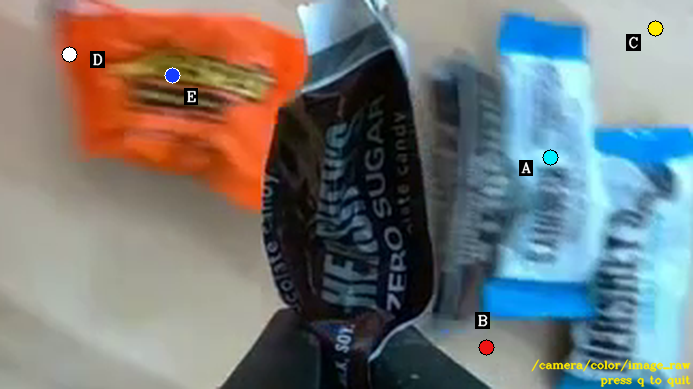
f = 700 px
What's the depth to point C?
around 23.3 centimeters

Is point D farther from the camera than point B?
no

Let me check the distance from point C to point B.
around 11.6 centimeters

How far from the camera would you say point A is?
around 21.0 centimeters

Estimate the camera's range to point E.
around 19.4 centimeters

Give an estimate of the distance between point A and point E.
around 11.2 centimeters

